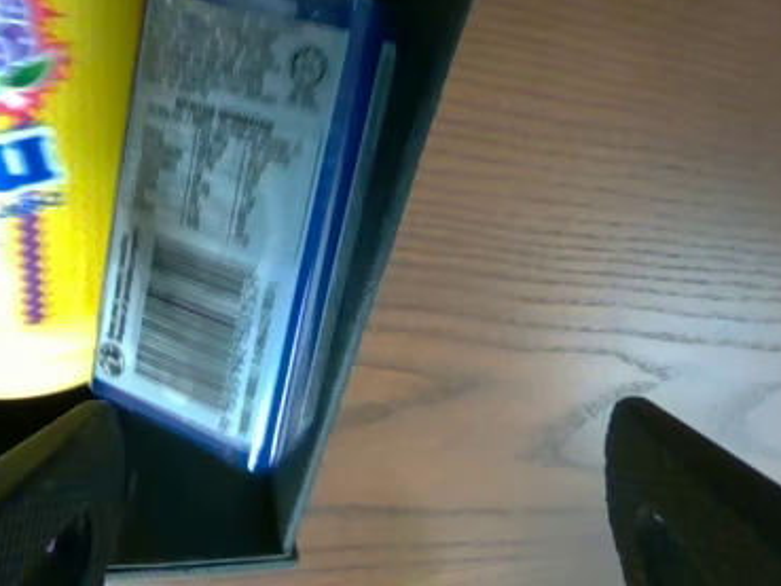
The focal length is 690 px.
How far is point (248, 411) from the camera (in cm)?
11.3
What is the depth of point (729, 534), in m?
0.064
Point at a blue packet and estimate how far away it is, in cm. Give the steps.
Pixel: (257, 254)
Edge pixels: (120, 191), (350, 239)
Apparent size = sqrt((350 - 120)^2 + (239 - 191)^2) = 235 px
Actual size ≈ 4.0 cm
Distance from the camera = focal length * actual size / apparent size = 690 * 4.0 / 235 = 11.7 cm
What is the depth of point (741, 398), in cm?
29.8
